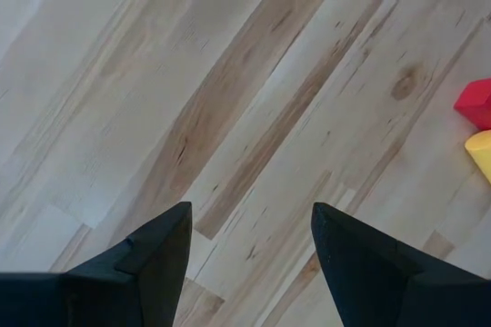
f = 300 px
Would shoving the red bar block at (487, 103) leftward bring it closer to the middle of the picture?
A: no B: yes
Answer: B: yes
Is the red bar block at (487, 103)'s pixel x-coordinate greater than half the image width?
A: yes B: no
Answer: A: yes
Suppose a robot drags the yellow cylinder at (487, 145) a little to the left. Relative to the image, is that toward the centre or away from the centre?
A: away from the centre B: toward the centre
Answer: B: toward the centre
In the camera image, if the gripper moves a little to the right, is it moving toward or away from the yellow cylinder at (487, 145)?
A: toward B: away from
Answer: A: toward
